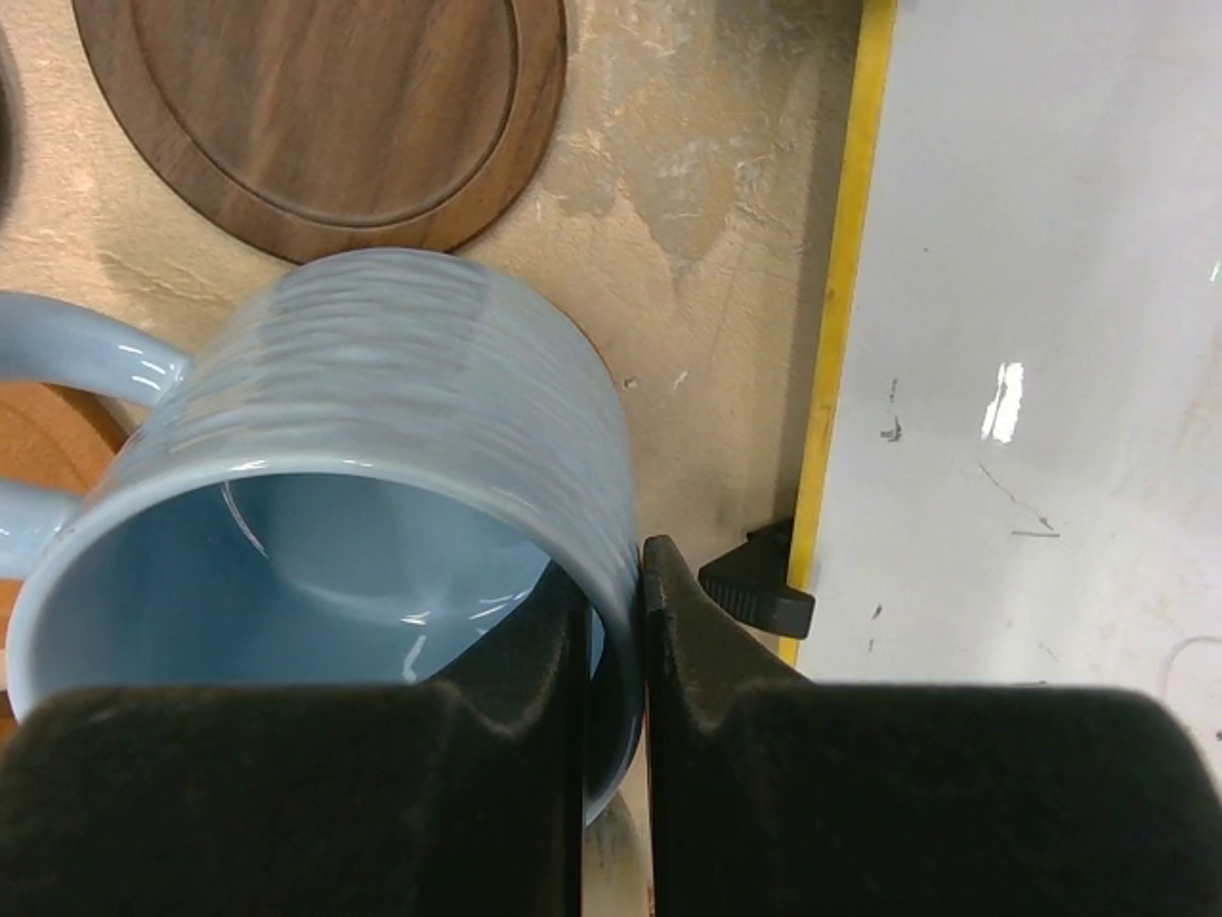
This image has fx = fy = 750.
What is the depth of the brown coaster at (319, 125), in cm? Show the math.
Actual size ≈ 8.3 cm
Edges: (126, 130), (550, 130)
Size in pixels = 550 - 126 = 424 px
Distance from the camera = focal length · actual size / size in pixels = 750 · 8.3 / 424 = 14.7 cm
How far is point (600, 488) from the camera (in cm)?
12.4
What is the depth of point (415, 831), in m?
0.031
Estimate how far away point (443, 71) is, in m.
0.148
